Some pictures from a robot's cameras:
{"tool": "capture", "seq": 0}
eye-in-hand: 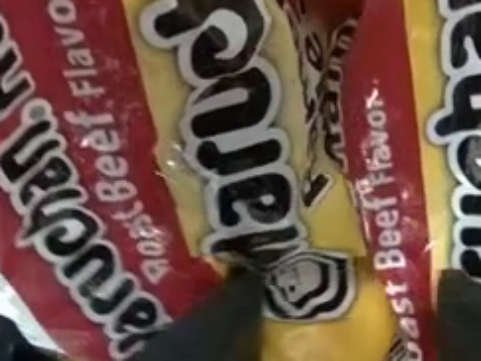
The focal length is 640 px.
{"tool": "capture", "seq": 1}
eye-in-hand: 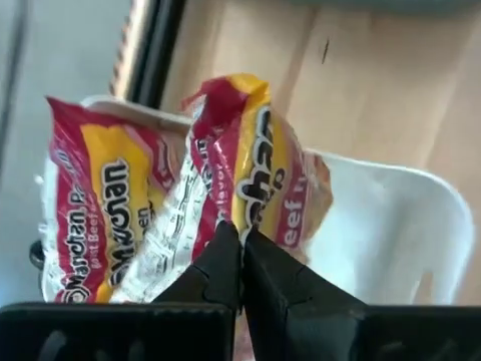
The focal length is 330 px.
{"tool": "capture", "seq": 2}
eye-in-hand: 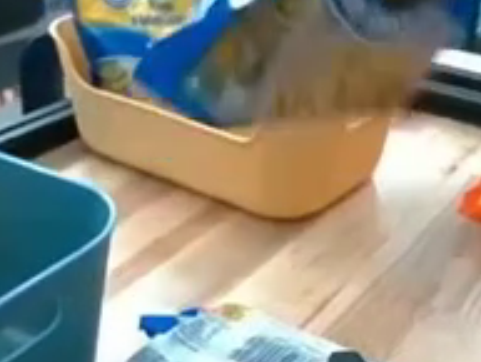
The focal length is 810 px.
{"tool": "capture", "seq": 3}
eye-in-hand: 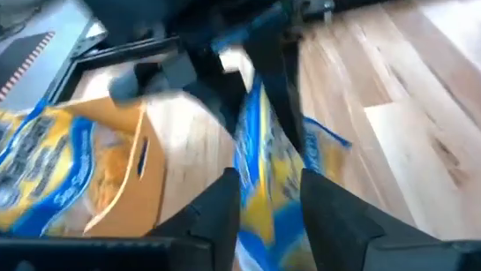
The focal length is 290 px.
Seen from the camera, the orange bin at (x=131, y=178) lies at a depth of 23.0cm.
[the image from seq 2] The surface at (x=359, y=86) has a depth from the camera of 29.1cm.
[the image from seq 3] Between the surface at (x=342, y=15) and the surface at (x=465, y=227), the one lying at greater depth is the surface at (x=342, y=15).
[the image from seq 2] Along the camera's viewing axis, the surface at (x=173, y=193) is 50.6cm out.
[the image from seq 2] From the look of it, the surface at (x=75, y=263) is 28.5cm from the camera.
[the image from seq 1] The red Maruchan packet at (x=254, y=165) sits 9.9cm from the camera.
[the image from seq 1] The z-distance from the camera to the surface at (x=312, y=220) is 12.9cm.
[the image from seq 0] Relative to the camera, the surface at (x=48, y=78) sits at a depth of 9.1cm.
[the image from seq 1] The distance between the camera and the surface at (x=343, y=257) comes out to 21.4cm.
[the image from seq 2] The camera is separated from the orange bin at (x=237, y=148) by 46.3cm.
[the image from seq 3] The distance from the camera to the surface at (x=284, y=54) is 17.3cm.
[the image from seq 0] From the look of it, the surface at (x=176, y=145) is 9.7cm from the camera.
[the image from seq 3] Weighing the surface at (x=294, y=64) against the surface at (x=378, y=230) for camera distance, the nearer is the surface at (x=378, y=230).
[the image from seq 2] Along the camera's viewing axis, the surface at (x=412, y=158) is 56.6cm out.
